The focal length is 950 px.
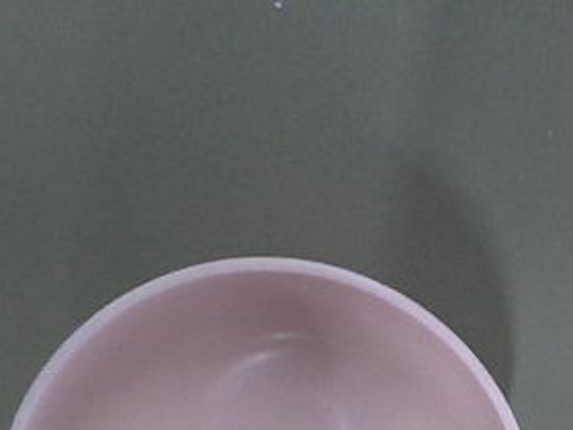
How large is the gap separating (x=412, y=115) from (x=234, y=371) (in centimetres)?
9.1

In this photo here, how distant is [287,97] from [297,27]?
20mm

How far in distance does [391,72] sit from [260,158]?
4.6cm

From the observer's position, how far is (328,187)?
0.926 feet

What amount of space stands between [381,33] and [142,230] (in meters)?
0.092

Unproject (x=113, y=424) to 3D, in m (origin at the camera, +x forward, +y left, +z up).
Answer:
(0.263, 0.047, -0.057)

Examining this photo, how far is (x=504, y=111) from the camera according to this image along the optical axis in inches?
10.80

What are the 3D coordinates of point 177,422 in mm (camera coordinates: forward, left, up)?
(277, 31, -60)

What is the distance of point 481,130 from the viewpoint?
0.275 m

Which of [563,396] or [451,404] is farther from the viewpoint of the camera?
[563,396]

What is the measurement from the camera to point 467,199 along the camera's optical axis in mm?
277

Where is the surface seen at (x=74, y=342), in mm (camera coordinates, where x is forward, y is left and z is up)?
(238, 51, -31)

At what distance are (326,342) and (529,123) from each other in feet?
0.288

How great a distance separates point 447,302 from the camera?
0.280 metres

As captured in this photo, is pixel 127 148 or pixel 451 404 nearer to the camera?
pixel 451 404

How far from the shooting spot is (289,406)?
281mm

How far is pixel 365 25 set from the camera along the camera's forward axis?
0.912 ft

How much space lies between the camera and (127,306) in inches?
9.29

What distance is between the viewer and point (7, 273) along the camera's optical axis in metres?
0.296

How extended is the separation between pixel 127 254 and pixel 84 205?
1.9cm
